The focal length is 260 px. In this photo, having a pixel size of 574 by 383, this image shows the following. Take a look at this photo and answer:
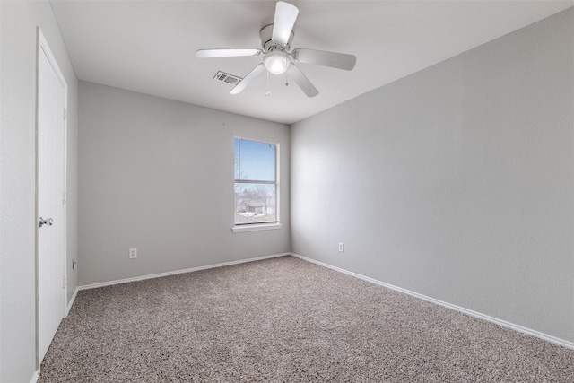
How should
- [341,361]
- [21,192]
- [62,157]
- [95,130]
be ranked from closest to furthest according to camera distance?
[21,192] → [341,361] → [62,157] → [95,130]

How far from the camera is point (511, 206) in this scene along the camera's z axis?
2.14 metres

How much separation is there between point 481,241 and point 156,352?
2.75 meters

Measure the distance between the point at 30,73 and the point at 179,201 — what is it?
232cm

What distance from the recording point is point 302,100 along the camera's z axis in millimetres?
3555

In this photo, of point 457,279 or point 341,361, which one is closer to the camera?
point 341,361

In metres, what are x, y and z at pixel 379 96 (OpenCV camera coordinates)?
(1.14, -1.16, 3.19)

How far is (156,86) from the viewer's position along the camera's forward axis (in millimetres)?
3152

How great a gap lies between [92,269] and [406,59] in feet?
13.5

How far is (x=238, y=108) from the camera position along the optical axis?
3.88 meters

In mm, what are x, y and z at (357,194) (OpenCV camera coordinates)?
(941, 36, 3484)

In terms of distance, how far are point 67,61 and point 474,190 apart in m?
3.91

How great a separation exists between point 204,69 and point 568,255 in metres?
3.45

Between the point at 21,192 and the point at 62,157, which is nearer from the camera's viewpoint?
the point at 21,192

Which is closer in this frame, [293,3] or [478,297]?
[293,3]

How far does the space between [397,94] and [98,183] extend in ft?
12.0

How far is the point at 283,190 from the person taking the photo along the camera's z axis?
184 inches

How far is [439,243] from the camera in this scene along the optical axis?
2613 millimetres

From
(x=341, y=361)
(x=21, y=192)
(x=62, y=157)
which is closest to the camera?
(x=21, y=192)

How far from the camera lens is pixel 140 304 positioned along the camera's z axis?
2.58 metres

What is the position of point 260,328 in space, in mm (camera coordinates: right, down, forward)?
(-216, 1118, 2125)

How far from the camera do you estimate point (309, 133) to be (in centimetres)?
431

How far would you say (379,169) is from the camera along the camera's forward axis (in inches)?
126
